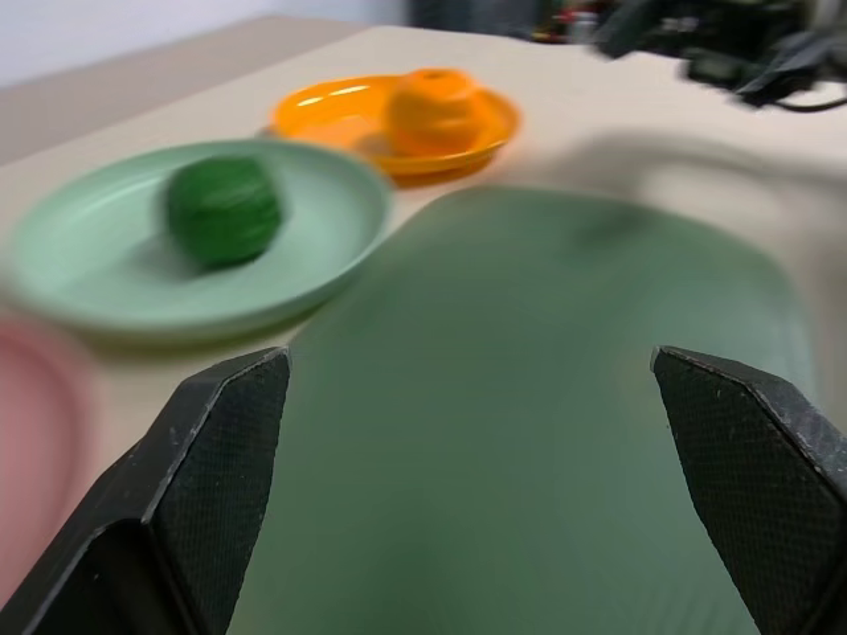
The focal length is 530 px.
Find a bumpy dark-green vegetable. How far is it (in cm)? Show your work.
Pixel: (221, 205)
Endpoints: (167, 225), (276, 198)
Size in the image = √((276 - 167)² + (225 - 198)²) = 112 px
Actual size ≈ 5.3 cm
Distance from the camera = focal length × actual size / size in the image = 530 × 5.3 / 112 = 25.1 cm
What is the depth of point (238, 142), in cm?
35.1
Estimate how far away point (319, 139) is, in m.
0.409
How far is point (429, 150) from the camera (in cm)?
36.0
